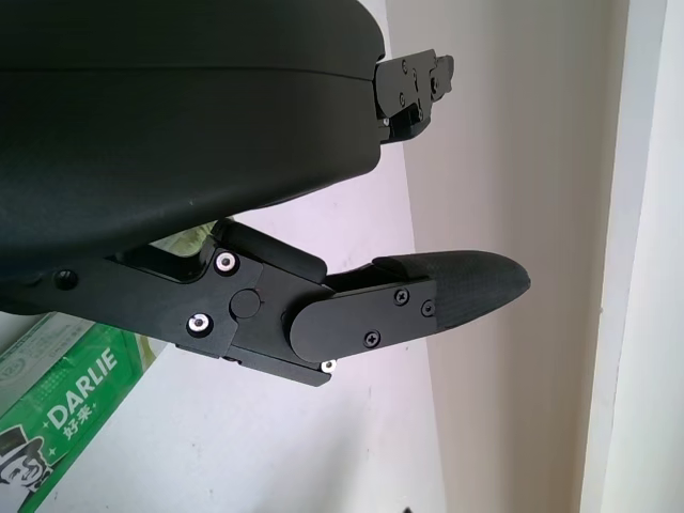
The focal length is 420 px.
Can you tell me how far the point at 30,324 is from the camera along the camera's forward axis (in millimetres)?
127
